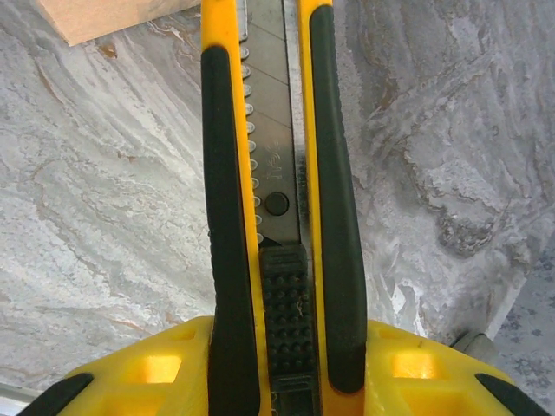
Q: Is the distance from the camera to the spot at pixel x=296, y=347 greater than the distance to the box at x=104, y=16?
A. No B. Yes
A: A
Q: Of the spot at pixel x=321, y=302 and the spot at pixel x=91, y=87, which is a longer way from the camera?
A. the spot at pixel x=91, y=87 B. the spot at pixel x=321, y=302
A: A
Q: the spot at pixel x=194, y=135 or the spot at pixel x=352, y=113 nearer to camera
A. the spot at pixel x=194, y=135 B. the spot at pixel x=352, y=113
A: A
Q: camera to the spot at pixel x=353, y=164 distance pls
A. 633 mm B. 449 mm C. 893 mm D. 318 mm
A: D
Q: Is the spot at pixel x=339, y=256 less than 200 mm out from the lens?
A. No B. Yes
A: B
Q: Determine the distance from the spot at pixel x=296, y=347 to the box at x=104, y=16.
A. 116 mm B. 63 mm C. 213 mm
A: C
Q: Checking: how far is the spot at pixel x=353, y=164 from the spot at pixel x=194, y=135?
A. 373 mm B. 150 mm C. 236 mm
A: B
